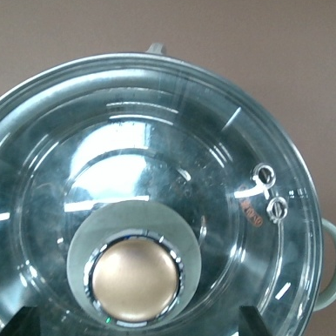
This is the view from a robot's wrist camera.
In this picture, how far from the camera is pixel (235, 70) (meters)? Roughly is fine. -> About 0.35 meters.
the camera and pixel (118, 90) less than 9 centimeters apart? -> No.
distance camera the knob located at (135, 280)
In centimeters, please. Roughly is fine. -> About 14 centimeters.
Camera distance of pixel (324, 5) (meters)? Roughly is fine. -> About 0.36 meters.
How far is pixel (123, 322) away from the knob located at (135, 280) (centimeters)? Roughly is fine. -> About 2 centimeters.
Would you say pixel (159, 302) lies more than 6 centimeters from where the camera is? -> Yes.
